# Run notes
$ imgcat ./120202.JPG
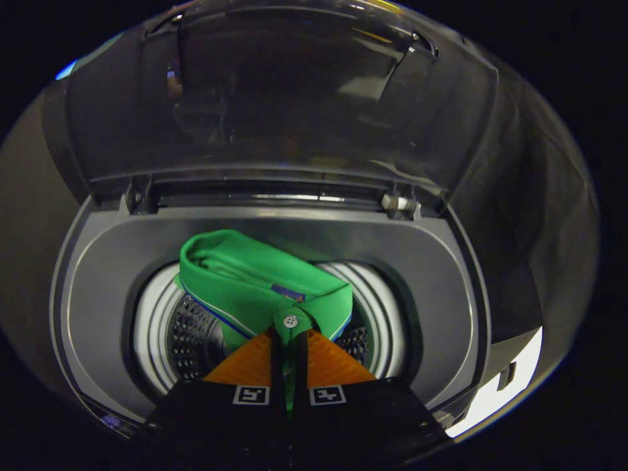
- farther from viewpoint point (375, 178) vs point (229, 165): point (375, 178)
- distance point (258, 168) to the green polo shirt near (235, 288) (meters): 0.110
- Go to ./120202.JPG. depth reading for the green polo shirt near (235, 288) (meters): 0.149
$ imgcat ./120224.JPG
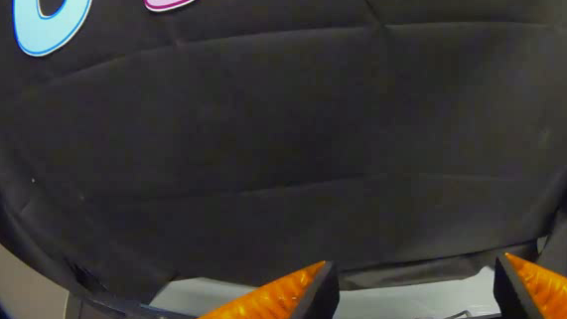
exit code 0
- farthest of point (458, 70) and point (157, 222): point (157, 222)
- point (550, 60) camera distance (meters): 0.387
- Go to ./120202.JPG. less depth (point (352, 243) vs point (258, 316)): point (258, 316)
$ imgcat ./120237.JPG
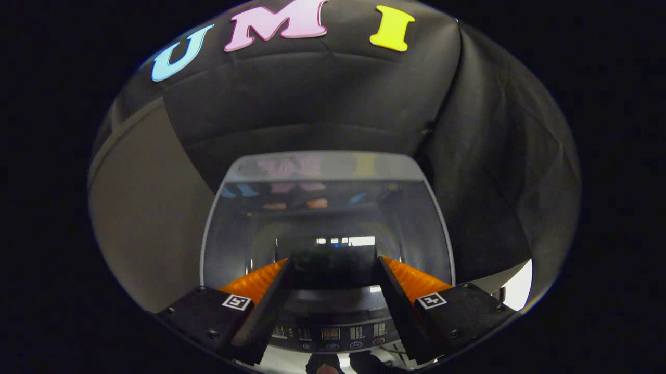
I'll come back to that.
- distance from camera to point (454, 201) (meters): 0.630
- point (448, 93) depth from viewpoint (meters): 0.490
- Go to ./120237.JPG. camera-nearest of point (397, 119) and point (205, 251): point (205, 251)
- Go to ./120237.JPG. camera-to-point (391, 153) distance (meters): 0.772
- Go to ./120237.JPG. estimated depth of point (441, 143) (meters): 0.636
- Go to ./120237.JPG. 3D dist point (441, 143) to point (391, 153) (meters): 0.255
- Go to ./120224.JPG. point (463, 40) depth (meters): 0.405
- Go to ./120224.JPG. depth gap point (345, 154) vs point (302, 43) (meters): 0.113
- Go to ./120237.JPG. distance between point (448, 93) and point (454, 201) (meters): 0.562
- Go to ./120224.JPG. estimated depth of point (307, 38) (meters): 0.449
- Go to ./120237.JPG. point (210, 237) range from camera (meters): 0.225
